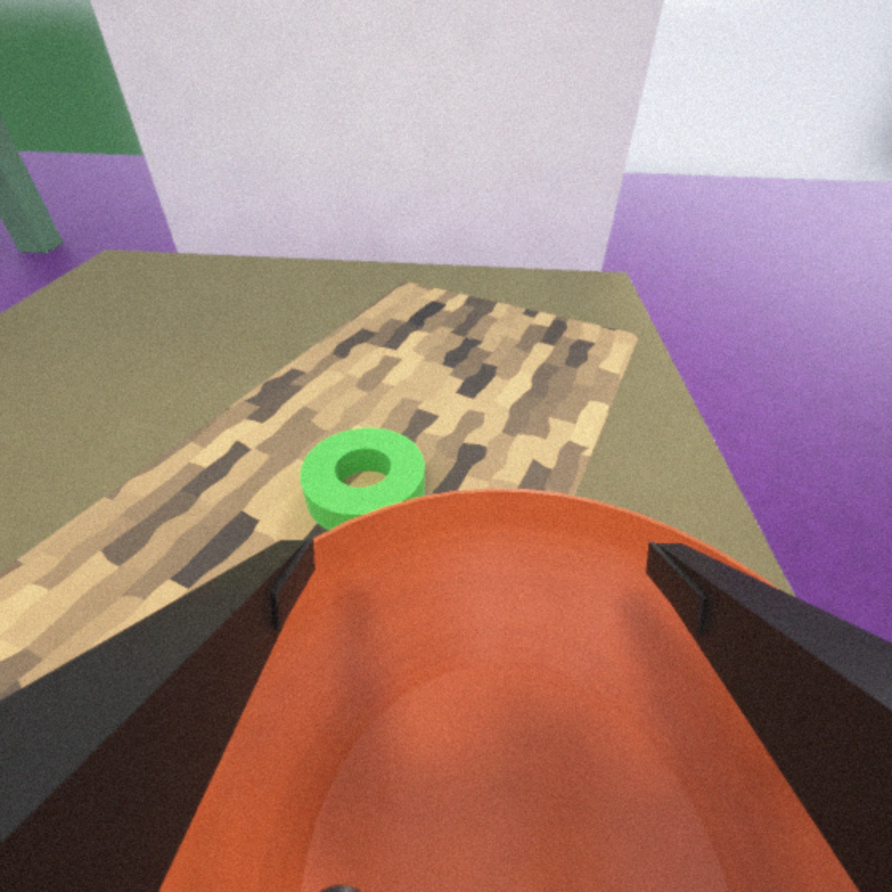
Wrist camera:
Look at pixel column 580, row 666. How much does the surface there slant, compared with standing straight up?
43 degrees

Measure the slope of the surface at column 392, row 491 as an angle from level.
0 degrees

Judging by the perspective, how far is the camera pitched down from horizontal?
42 degrees

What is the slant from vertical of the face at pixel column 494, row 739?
90 degrees

